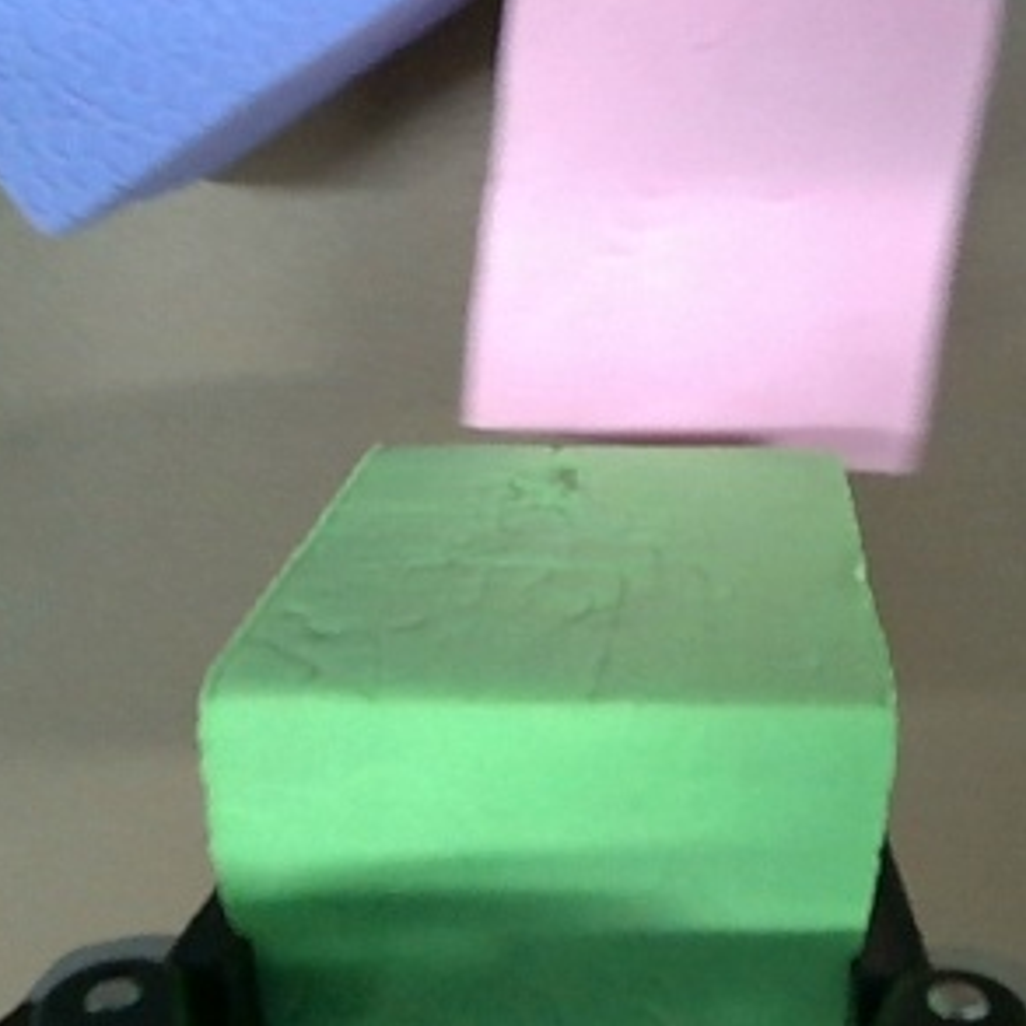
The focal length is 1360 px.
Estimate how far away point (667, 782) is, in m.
0.114
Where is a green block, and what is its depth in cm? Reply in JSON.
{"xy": [551, 719], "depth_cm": 11.2}
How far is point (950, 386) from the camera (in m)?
0.241
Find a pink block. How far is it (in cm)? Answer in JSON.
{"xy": [730, 138], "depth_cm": 16.9}
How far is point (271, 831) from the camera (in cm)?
11.7
